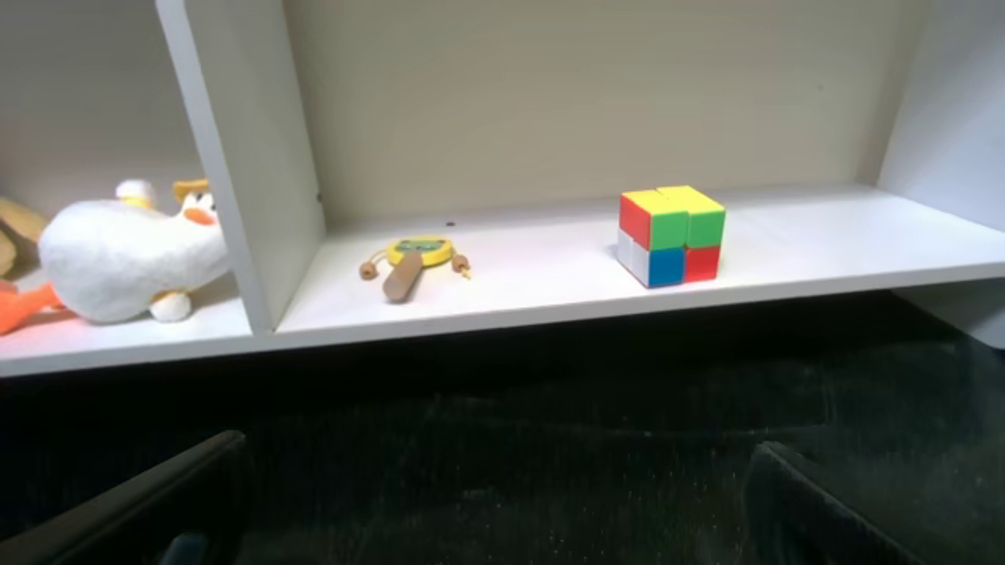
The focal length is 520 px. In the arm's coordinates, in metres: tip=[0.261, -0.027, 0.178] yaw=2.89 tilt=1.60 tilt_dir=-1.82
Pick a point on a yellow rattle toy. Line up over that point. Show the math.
Yellow rattle toy: pixel (413, 253)
Spot straight below the gripper: below the picture
Offset right in the picture ≈ -0.076 m
Offset up in the picture ≈ 0.277 m
Picture right, in the arm's axes = (cos(yaw), sin(yaw)) = (cos(2.89), sin(2.89)) = (-0.969, 0.249)
Picture up, in the arm's axes = (-sin(yaw), cos(yaw)) = (-0.249, -0.969)
Move = offset right × picture right + offset up × picture up = -0.076 × (-0.969, 0.249) + 0.277 × (-0.249, -0.969) = (0.005, -0.287) m
Goal = tip + move = (0.261, -0.027) + (0.005, -0.287) = (0.266, -0.314) m
Length of the move = √(0.005² + (-0.287)²) = 0.287 m
Lined up already (within 0.02 m)? 0.287 ≥ 0.02, so no
